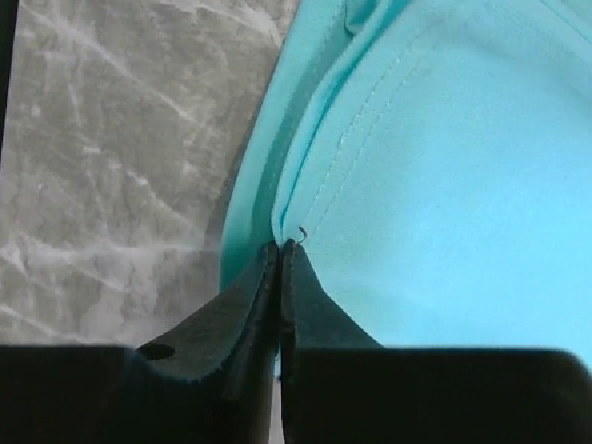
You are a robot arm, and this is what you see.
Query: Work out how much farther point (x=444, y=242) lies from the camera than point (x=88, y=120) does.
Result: 0.9 inches
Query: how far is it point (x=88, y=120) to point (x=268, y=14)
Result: 2.3 inches
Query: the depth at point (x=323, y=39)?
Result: 5.7 inches
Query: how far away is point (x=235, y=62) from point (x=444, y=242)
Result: 3.4 inches
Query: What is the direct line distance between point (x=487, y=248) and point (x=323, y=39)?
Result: 3.4 inches
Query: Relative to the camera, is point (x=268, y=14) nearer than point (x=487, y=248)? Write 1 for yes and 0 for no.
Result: 1
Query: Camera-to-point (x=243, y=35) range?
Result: 5.6 inches
